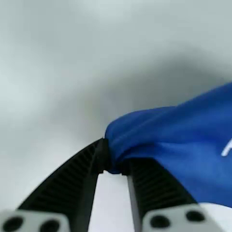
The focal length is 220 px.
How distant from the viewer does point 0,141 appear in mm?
229

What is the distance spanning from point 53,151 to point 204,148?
0.150 meters

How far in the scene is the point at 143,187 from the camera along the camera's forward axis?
92 mm

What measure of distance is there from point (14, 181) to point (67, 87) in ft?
0.386

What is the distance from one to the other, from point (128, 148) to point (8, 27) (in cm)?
17.0

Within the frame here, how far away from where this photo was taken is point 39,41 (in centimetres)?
20.4

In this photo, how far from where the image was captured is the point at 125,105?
200mm

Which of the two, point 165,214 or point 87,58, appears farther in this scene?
point 87,58

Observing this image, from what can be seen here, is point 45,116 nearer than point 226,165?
No

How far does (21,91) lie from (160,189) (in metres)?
0.176

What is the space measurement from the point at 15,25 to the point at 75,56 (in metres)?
0.063

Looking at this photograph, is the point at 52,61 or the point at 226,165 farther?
the point at 52,61

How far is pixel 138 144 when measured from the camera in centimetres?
11.9

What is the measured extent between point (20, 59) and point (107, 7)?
95 mm

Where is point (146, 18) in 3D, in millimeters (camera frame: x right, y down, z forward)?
(25, -81, 180)

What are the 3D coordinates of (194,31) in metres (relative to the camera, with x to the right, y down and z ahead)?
(0.064, -0.067, 0.174)

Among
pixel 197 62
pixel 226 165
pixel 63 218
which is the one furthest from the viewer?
pixel 197 62

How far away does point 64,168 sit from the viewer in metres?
0.105

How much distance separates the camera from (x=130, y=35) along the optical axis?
18.8 cm

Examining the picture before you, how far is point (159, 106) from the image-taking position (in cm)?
19.5

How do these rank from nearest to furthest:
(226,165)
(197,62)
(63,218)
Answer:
(63,218)
(226,165)
(197,62)

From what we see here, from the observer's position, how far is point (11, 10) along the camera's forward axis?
203 mm

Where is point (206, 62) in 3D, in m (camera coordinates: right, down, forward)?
(0.075, -0.044, 0.179)
